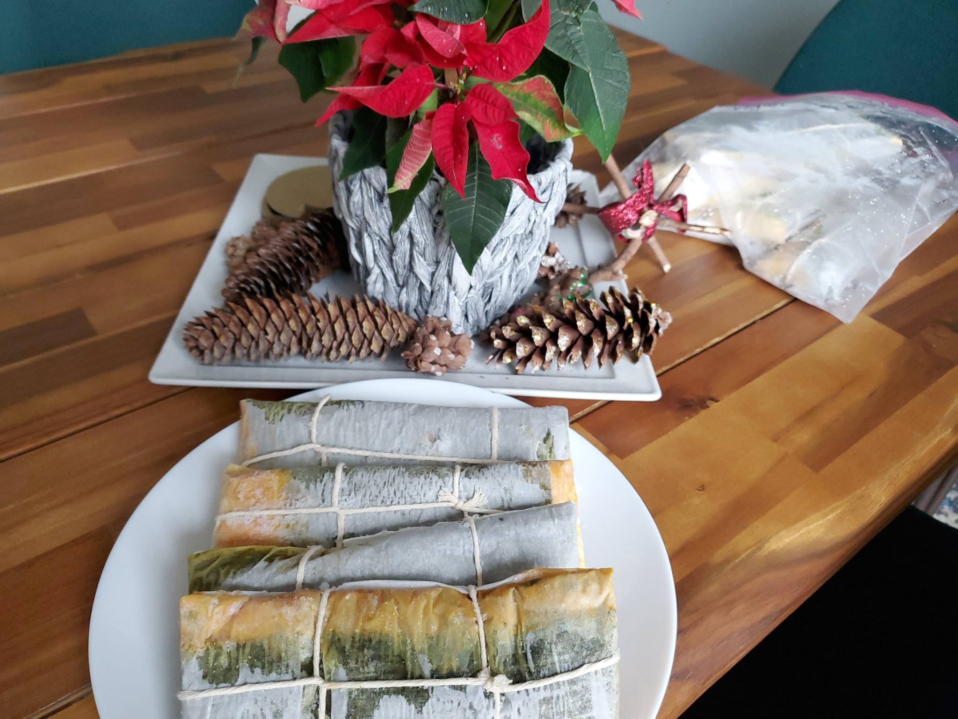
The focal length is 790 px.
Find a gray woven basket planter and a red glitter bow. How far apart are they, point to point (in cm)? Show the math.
Gray woven basket planter: pixel (429, 245), depth ≈ 47.1 cm
Red glitter bow: pixel (642, 206), depth ≈ 58.3 cm
Gap in the image plane ≈ 15.7 cm
Depth gap = 58.3 - 47.1 = 11.2 cm
Distance = √(gap in the image plane² + depth gap²) = √(15.7² + 11.2²) = 19.3 cm
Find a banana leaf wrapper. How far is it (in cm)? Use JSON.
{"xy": [403, 553], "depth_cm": 37.7}
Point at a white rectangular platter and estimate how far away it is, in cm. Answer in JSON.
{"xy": [337, 373], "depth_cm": 50.3}
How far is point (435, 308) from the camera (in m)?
0.51
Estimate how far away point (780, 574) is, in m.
0.43
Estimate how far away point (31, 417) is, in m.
0.47
